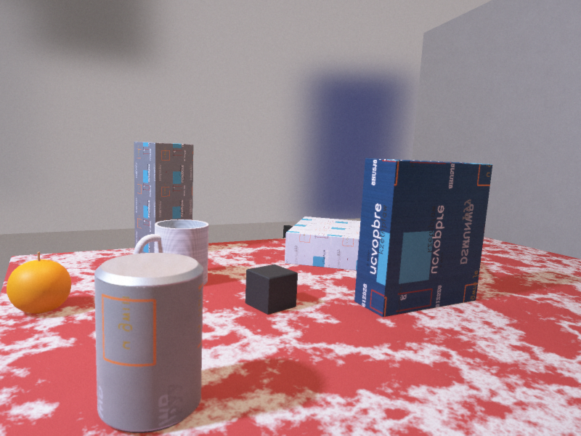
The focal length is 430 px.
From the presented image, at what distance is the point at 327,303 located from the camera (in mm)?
559

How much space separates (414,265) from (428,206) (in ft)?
0.248

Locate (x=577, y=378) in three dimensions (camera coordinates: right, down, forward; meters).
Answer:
(0.265, 0.149, 0.396)

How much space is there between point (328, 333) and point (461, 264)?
0.224m

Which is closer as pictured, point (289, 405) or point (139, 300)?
point (139, 300)

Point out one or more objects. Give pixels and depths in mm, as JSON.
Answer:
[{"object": "can", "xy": [148, 340], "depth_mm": 278}, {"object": "box", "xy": [161, 186], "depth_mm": 710}, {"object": "block", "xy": [271, 288], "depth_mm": 506}]

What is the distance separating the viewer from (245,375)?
373 mm

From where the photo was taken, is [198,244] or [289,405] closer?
[289,405]

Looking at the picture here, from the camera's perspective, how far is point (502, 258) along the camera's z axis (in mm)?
865

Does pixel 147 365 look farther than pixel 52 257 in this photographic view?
No

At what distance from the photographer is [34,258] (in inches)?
27.48

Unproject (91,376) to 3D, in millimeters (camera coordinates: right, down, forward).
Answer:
(-167, 133, 360)

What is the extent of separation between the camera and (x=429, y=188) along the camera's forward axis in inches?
20.55

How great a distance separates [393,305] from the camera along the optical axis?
52.6cm

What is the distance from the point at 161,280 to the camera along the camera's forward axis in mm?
277

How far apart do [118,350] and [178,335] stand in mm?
38

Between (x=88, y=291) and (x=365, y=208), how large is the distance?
1.227 feet

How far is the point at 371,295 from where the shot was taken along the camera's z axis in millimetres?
538
